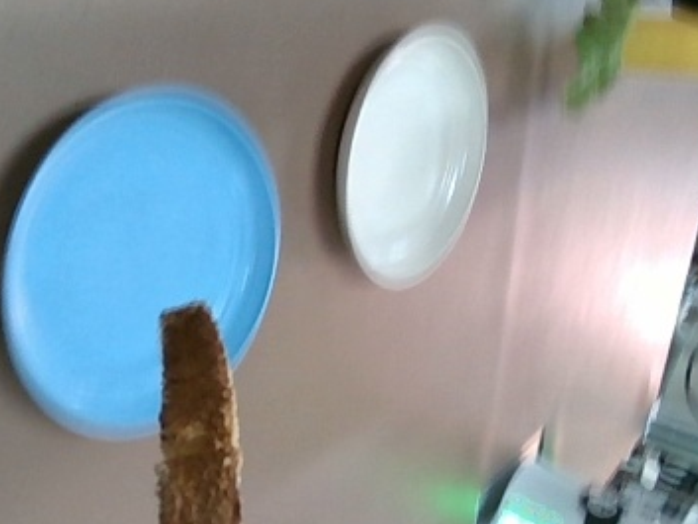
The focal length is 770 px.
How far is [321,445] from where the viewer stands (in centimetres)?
67.2

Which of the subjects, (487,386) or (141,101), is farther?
(487,386)

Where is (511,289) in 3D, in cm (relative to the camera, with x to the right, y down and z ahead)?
(18.7, 3.4, 92.8)

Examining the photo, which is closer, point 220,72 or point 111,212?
point 111,212

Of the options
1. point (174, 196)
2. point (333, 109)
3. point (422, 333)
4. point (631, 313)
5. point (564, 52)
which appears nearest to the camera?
point (174, 196)

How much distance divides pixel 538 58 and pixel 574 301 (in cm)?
40.7

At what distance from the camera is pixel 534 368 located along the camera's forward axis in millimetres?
1056

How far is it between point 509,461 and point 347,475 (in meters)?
0.421

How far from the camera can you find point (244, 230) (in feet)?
1.672

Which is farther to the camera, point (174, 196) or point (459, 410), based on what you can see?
point (459, 410)

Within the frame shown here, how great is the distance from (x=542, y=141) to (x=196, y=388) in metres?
0.804

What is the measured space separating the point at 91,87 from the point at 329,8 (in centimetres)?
20.7

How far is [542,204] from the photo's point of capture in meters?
0.941

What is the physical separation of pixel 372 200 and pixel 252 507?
0.270 meters

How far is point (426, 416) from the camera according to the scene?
82.9cm

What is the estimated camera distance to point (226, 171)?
1.597ft

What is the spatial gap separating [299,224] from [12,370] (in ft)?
0.807

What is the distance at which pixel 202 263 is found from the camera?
494 millimetres

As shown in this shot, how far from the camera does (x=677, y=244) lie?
1489mm

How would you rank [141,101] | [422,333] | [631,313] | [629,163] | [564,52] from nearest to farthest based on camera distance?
[141,101] < [422,333] < [564,52] < [629,163] < [631,313]

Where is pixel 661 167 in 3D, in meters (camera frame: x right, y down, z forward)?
(0.482, -0.144, 1.281)

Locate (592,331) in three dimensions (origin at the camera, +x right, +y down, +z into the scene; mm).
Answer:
(370, 109, 1222)

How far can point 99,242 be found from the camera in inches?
16.78
